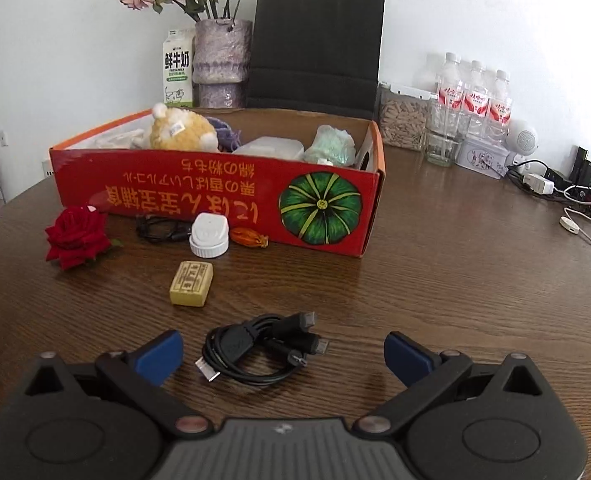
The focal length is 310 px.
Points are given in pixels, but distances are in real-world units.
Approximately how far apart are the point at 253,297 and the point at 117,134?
31.4 cm

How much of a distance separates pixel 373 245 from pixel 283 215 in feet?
0.275

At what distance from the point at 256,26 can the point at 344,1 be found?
7.21 inches

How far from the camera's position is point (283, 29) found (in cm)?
51.5

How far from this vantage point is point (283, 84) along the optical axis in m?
0.570

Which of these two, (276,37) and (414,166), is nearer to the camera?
(414,166)

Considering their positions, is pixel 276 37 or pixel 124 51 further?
pixel 124 51

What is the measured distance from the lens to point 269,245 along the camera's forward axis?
0.247m

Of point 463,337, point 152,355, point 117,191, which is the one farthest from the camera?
point 117,191

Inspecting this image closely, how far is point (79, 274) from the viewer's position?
19.9cm

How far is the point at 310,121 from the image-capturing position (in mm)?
408

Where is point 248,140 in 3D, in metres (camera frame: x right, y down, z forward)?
(-0.069, -0.148, 0.442)

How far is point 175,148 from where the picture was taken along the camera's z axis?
0.736ft

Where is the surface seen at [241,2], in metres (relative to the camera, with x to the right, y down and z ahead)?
(-0.118, -0.556, 0.559)

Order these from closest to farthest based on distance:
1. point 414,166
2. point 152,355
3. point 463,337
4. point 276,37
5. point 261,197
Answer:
point 152,355
point 463,337
point 261,197
point 414,166
point 276,37

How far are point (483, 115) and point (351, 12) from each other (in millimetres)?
347

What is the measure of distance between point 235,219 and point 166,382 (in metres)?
0.140

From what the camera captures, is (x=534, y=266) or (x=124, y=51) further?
(x=124, y=51)

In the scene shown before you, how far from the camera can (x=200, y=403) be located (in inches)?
5.11

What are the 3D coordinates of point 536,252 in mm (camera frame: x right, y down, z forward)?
(285, 9, 285)

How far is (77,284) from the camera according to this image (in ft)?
0.618

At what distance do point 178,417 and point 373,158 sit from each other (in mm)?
254

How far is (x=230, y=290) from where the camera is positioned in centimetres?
20.1
